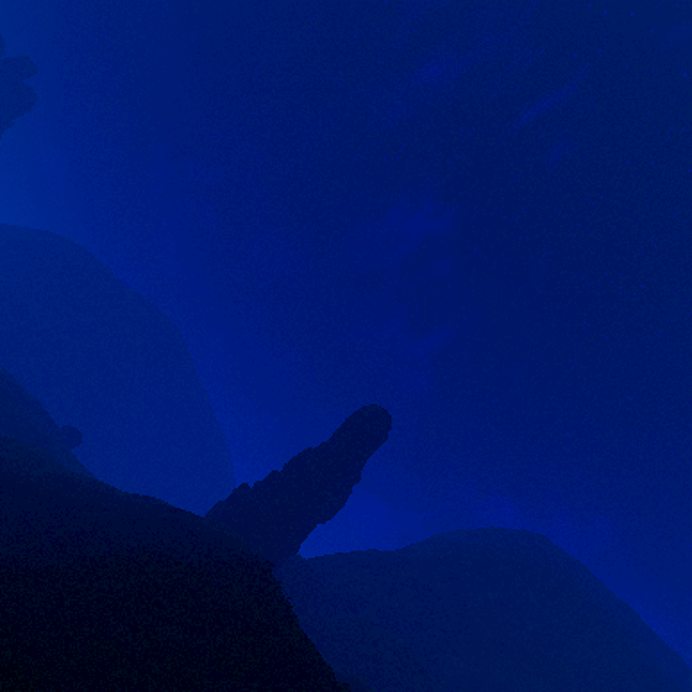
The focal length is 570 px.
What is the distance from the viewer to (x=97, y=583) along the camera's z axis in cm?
3175

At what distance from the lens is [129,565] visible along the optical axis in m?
35.1

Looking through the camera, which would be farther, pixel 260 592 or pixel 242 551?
pixel 242 551

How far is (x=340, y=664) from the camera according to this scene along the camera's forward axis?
209 ft

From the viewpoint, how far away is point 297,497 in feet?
224

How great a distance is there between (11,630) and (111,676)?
552 cm

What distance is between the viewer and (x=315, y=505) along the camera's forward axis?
68826mm

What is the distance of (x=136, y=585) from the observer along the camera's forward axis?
3265 cm

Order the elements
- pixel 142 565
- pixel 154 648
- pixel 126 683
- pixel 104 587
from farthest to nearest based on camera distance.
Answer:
pixel 142 565, pixel 104 587, pixel 154 648, pixel 126 683

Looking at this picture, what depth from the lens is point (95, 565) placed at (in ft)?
113

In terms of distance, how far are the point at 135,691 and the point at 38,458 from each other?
42.0 m

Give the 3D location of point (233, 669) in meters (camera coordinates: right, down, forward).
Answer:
(-5.93, 16.80, 27.29)

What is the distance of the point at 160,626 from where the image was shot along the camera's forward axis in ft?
95.0

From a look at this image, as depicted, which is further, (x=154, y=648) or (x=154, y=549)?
(x=154, y=549)

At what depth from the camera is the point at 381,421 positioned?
77867 millimetres

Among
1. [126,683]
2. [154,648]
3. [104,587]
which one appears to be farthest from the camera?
[104,587]

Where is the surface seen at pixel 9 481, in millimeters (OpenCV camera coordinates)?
(-30496, 12252, 48771)

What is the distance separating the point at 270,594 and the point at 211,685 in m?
11.4

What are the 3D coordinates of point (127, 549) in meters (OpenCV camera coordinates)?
(-16.07, 14.89, 39.25)

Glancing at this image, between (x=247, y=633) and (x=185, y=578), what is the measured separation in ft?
22.9

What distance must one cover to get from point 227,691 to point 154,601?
770 cm

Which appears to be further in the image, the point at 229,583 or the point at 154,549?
the point at 154,549

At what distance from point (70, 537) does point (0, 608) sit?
15.0 m
